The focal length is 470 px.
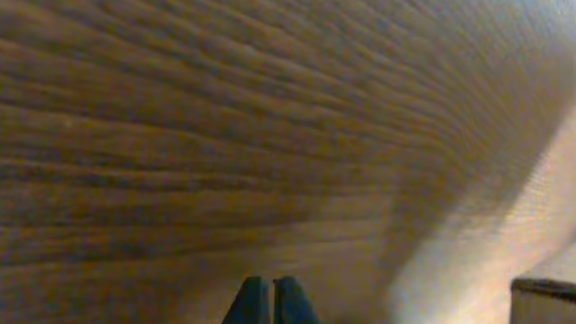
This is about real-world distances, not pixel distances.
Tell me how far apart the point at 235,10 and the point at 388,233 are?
0.11 meters

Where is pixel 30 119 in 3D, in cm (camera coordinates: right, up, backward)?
(-3.4, 0.6, -5.9)

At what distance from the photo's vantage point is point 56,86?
60mm

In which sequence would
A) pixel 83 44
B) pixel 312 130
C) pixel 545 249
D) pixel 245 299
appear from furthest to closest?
pixel 545 249 → pixel 312 130 → pixel 245 299 → pixel 83 44

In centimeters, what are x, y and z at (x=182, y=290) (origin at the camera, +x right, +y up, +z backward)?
(-2.2, -2.7, -9.9)

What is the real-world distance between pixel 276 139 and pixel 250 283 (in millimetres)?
29

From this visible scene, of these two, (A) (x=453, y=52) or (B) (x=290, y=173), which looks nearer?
(B) (x=290, y=173)

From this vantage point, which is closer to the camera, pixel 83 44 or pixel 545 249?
pixel 83 44

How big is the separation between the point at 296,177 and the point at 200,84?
40mm

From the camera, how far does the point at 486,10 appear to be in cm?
14.0

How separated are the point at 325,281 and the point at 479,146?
93 millimetres

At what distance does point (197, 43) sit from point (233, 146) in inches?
0.91

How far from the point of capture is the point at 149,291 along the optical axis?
0.09 meters

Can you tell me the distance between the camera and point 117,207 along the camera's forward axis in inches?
3.00

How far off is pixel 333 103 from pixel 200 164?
0.119ft

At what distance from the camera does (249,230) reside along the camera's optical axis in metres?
0.10

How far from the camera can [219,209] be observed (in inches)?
3.72

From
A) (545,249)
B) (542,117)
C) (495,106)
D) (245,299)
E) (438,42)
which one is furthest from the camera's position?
(545,249)

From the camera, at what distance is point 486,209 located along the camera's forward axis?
9.78 inches

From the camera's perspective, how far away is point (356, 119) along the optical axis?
0.379ft

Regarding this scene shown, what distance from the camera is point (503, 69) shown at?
172 millimetres

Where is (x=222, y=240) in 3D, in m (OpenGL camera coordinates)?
(-0.014, -0.017, -0.100)

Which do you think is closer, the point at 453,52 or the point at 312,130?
the point at 312,130
